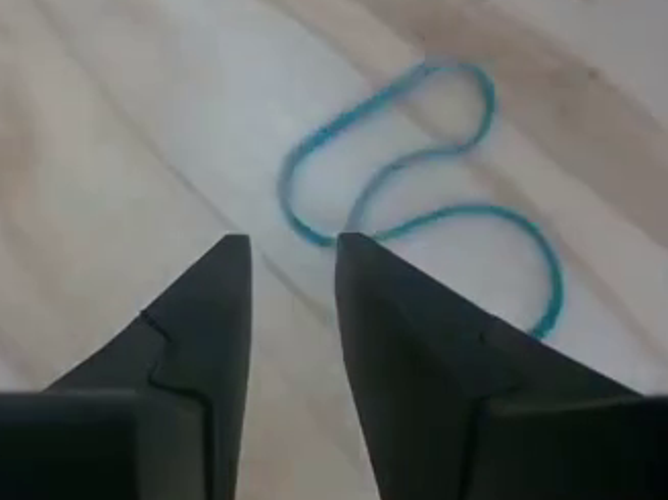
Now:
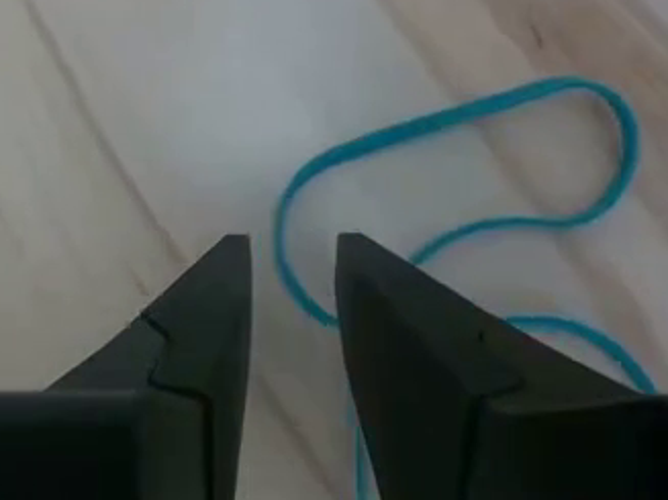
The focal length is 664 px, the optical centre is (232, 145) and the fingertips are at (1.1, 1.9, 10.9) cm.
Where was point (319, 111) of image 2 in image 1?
[295, 113]
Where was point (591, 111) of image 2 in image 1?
[464, 77]
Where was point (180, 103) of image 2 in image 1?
[210, 129]
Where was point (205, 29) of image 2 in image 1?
[214, 78]
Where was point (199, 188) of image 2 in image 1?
[234, 181]
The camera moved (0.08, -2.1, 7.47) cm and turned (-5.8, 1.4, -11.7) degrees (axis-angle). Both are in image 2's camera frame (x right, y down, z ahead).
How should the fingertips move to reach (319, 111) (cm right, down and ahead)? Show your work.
In image 1: (295, 113)
Lens distortion: small
With the camera's turn undone = (295, 113) rotated by (5.8, -1.4, 11.7) degrees = (291, 58)
Disparity in y = 58 - 111 = -53 px
Pixels from centre = 58 - 145 = -87 px
Depth = (focal length * move down - pixels from centre * move ahead) / disparity = (664 * (-2.1) - (-87) * 7.47) / (-53) = (-1394.4 - (-649.89)) / (-53) = -744.51 / (-53) = 14.0 cm
Right of the camera = (x - centre x) * depth / focal length = (319 - 232) * 14.0 / 664 = 1.8 cm
Down from the camera = (y - centre y) * depth / focal length = (111 - 145) * 14.0 / 664 = -0.7 cm
From the fingertips = (right, down, depth) - fingertips = (1.8, -0.7, 14.0) - (1.1, 1.9, 10.9) = (0.7, -2.6, 3.1) cm
Is that point where the fingertips would close? no
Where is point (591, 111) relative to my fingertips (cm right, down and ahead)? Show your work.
In image 1: (464, 77)
Lens distortion: small
With the camera's turn undone = (464, 77) rotated by (5.8, -1.4, 11.7) degrees = (464, 57)
Disparity in x = 464 - 591 = -127 px
Pixels from centre = 464 - 232 = 232 px
Depth = (focal length * move right - pixels from centre * move ahead) / disparity = (664 * 0.08 - 232 * 7.47) / (-127) = (53.12 - 1733.04) / (-127) = -1679.92 / (-127) = 13.2 cm
Right of the camera = (x - centre x) * depth / focal length = (591 - 232) * 13.2 / 664 = 7.1 cm
Down from the camera = (y - centre y) * depth / focal length = (111 - 145) * 13.2 / 664 = -0.7 cm
From the fingertips = (right, down, depth) - fingertips = (7.1, -0.7, 13.2) - (1.1, 1.9, 10.9) = (6.0, -2.6, 2.3) cm
Is that point where the fingertips would close? no
